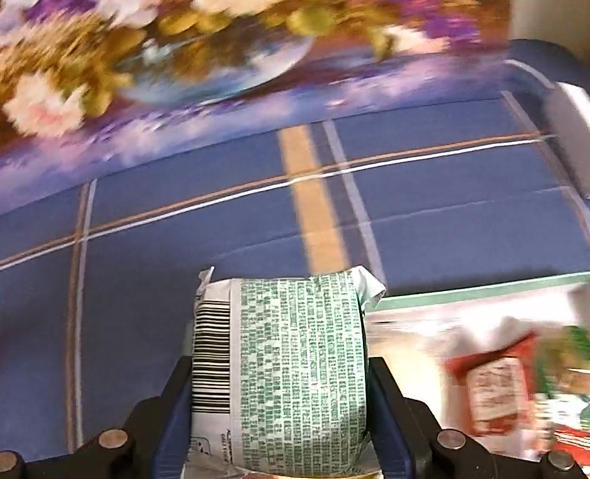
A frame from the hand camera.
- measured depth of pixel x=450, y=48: 305 millimeters.
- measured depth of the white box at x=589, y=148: 265 millimeters.
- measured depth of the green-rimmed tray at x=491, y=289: 222 millimeters.
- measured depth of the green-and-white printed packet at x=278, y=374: 100 millimeters.
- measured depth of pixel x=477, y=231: 276 millimeters.
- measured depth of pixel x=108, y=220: 323 millimeters.
